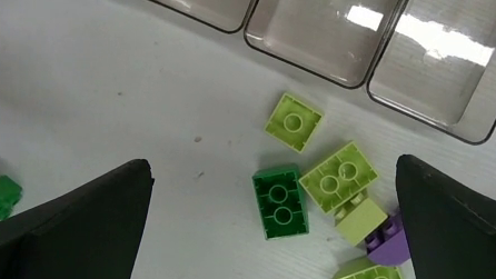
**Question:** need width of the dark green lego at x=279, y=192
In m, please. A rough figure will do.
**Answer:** 0.03 meters.

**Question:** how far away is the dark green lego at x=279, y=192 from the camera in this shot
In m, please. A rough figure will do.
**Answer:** 0.31 meters.

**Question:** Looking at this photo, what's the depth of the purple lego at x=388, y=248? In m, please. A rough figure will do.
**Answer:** 0.29 meters.

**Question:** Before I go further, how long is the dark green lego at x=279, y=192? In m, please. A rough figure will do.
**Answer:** 0.05 meters.

